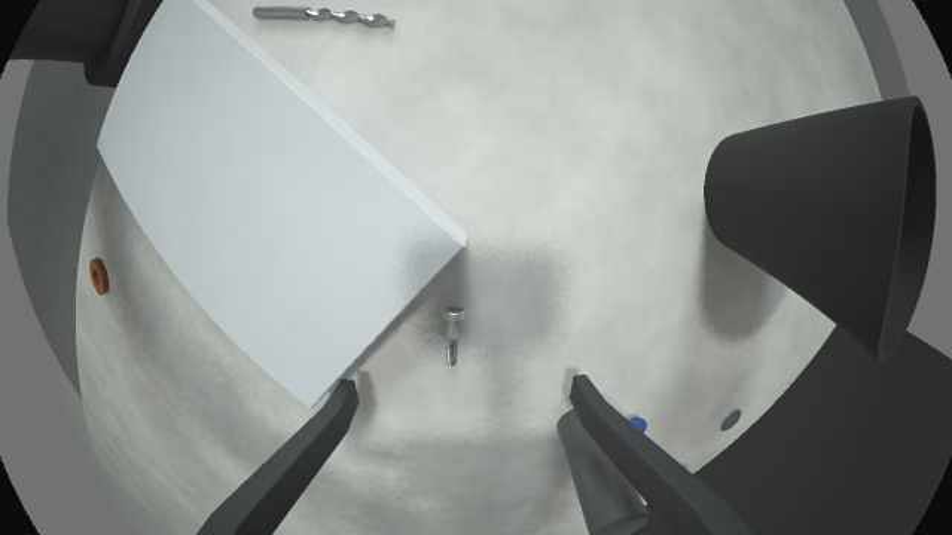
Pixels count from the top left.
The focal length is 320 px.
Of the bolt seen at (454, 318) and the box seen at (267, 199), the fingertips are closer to the bolt.
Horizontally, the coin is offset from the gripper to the right.
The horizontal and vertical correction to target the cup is 0.11 m to the right and 0.09 m up.
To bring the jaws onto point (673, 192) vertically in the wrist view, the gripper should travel 0.09 m up.
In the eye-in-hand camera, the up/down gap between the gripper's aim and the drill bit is 0.17 m up.
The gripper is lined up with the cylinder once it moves 0.06 m to the right and 0.03 m down.
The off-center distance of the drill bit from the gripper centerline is 0.06 m to the left.
